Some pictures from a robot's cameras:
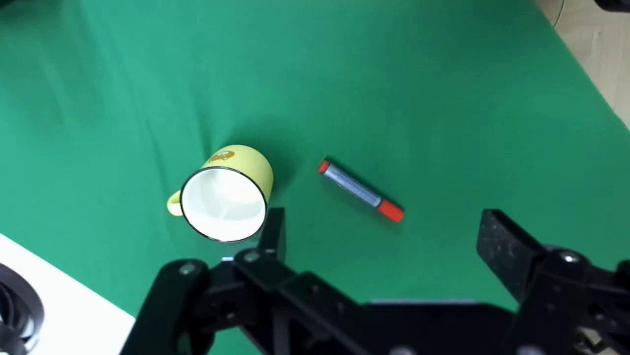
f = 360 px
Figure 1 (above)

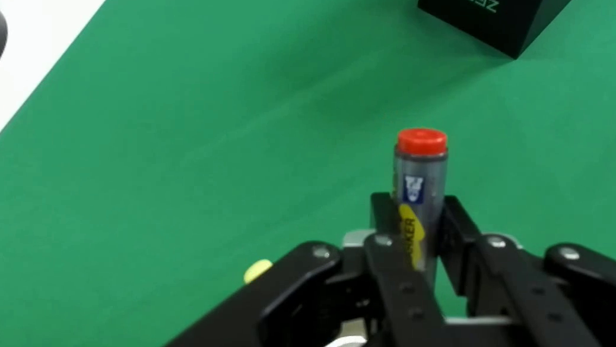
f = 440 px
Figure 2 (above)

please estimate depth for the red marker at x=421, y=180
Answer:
About 14.9 centimeters.
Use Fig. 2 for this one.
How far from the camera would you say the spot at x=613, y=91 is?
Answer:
About 31.5 centimeters.
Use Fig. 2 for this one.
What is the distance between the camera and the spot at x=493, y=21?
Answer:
About 33.6 centimeters.
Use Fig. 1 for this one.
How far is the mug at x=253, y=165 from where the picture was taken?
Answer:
About 41.2 centimeters.
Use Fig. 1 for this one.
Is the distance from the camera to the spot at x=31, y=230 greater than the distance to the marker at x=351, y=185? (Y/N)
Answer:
Y.
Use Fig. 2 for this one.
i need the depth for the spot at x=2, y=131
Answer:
About 38.1 centimeters.
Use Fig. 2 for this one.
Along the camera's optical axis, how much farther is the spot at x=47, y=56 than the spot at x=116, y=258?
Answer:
About 13.2 centimeters.
